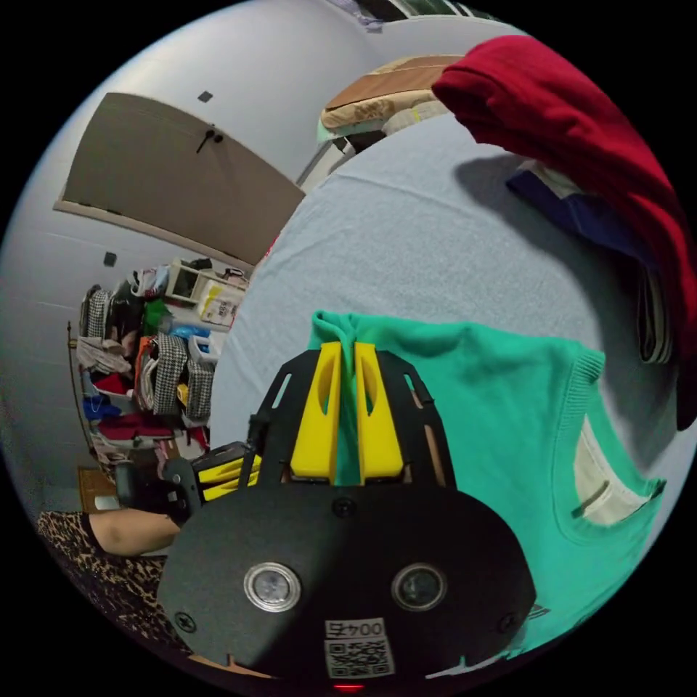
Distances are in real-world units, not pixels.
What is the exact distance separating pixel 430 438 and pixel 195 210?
179.2cm

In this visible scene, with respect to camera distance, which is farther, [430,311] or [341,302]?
[341,302]

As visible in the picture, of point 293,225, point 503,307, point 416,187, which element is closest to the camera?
point 503,307

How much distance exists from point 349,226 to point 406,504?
18.6 centimetres

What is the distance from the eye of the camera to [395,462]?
0.062 m

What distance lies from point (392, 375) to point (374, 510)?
63 mm

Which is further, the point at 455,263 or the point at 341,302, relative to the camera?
the point at 341,302

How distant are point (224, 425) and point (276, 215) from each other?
1.630 meters

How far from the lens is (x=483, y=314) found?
96 mm

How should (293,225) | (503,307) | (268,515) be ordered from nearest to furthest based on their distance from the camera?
(268,515) → (503,307) → (293,225)

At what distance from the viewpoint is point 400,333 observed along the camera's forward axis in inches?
4.49

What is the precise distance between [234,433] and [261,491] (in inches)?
8.42

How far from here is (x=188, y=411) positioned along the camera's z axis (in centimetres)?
93.2

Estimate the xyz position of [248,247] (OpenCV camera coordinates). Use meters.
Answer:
(-0.883, -0.928, 1.510)

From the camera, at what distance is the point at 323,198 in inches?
7.12

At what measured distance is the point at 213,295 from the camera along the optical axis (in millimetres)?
1170

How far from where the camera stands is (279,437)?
68 millimetres

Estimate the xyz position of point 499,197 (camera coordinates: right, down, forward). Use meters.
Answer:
(0.103, -0.107, 0.090)

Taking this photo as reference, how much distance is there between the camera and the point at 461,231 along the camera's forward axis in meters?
0.105

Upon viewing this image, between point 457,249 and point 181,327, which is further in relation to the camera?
point 181,327

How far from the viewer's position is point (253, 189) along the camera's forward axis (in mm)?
1029

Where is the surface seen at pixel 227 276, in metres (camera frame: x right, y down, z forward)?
(-0.949, -0.593, 1.349)

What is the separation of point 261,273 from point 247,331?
0.072m
